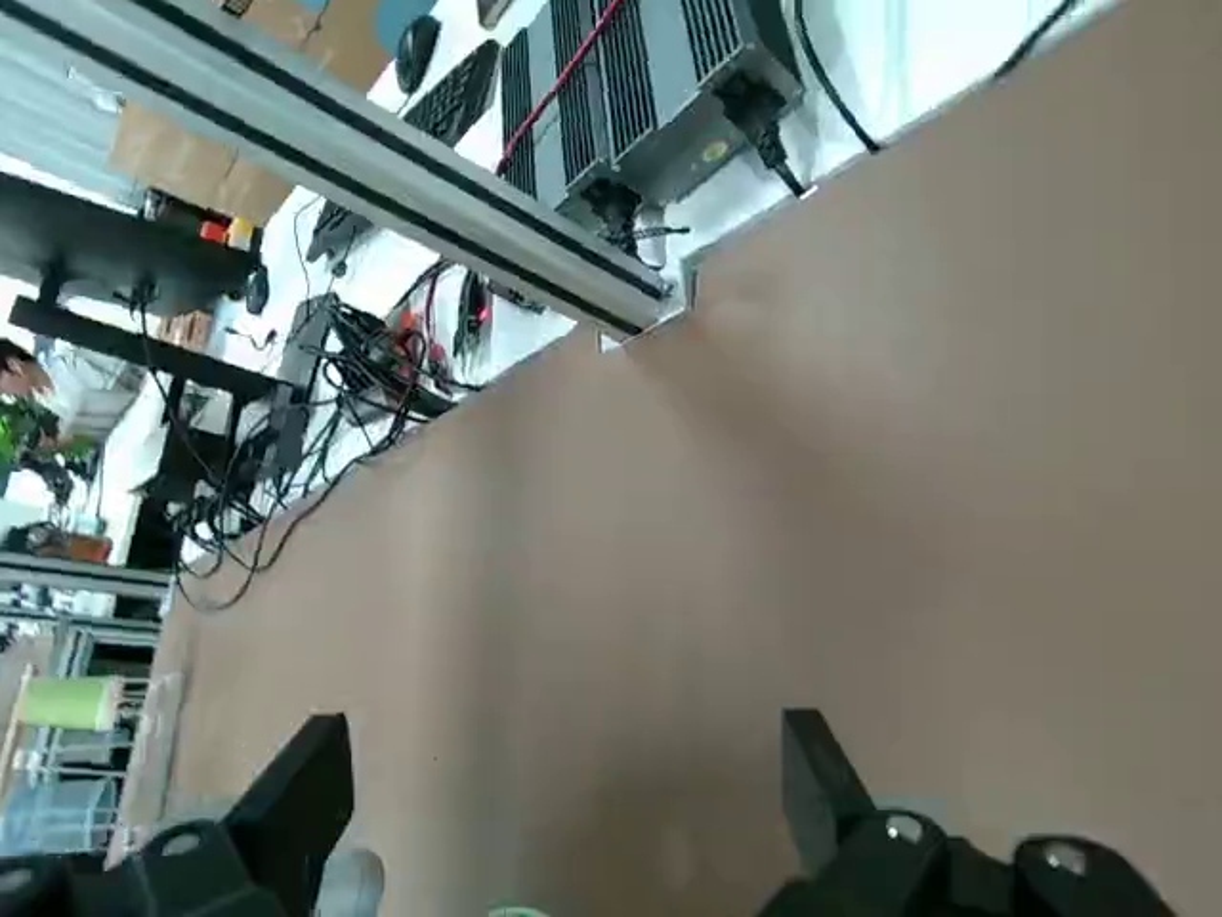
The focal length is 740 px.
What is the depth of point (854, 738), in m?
0.320
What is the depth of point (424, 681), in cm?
58.6
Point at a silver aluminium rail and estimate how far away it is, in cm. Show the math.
Position in the image: (363, 165)
Edges: (315, 191), (363, 95)
Size in the image = sqrt((363 - 315)^2 + (191 - 95)^2) = 107 px
Real size ≈ 4.9 cm
Depth = focal length * real size / size in the image = 740 * 4.9 / 107 = 33.9 cm
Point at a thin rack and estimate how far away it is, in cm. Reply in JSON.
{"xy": [132, 763], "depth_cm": 108.9}
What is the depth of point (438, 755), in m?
0.545
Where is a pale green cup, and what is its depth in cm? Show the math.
Position in the image: (69, 703)
Edges: (70, 679), (70, 728)
Size in the image = 728 - 679 = 49 px
Real size ≈ 6.6 cm
Depth = focal length * real size / size in the image = 740 * 6.6 / 49 = 99.7 cm
